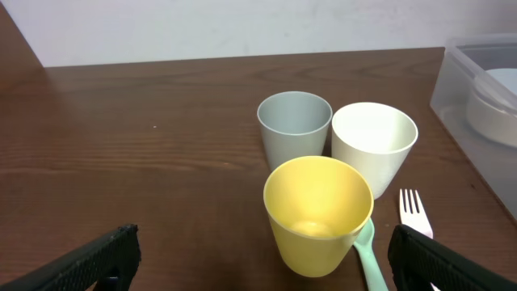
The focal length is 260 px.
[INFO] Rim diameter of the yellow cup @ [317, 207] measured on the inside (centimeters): 7.0cm
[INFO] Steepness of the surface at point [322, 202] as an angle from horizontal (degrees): 85°
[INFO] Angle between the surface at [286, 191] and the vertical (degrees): 6°
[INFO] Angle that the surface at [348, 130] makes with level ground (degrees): 76°
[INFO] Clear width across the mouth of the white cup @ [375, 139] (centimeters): 6.9cm
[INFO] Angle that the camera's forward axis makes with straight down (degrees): 49°
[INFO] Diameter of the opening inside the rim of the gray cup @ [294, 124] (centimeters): 7.2cm
